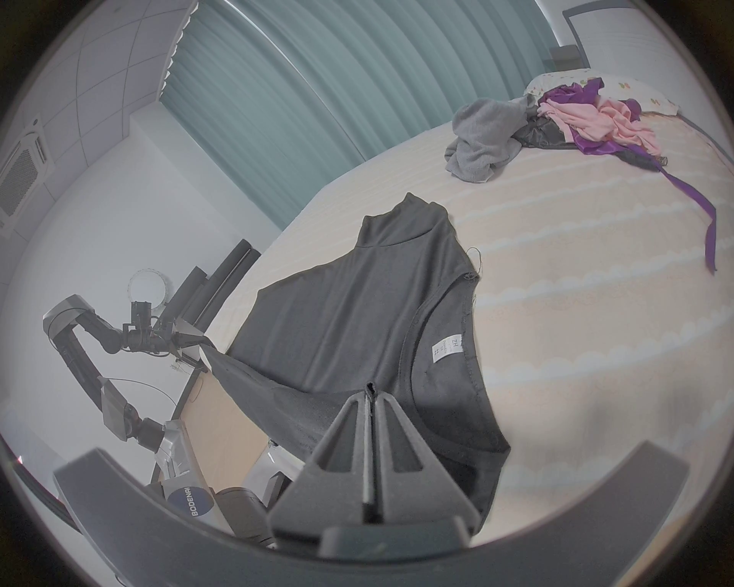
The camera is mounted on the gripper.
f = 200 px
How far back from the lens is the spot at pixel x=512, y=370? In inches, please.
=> It's roughly 5.1 in from the lens.
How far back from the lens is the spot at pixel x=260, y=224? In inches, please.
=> It's roughly 92.4 in from the lens.
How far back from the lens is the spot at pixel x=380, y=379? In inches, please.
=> It's roughly 7.1 in from the lens.
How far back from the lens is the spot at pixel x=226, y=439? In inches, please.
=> It's roughly 36.6 in from the lens.
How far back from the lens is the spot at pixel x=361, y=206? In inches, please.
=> It's roughly 22.5 in from the lens.
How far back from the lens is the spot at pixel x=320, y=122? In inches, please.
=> It's roughly 51.2 in from the lens.
